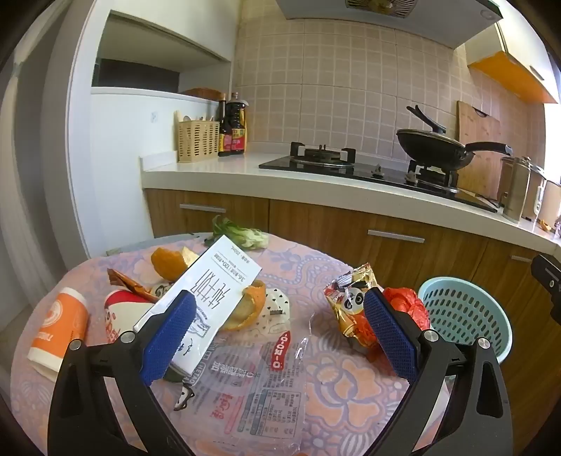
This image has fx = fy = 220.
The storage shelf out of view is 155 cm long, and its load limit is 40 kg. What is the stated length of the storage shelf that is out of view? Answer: The storage shelf is stated to be 155 cm long.
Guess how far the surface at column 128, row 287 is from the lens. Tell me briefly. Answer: Its depth is about 18.7 centimetres.
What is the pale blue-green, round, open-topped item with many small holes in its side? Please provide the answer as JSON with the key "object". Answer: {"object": "perforated basket"}
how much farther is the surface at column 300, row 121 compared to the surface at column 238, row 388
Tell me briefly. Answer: 76.9 centimetres.
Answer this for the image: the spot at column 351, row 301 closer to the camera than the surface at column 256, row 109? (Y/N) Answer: Y
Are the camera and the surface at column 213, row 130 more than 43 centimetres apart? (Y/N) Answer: Y
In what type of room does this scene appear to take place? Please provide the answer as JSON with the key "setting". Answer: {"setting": "kitchen"}
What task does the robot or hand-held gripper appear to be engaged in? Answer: The task appears to be clearing discarded wrappers and other items from the cloth-covered surface.
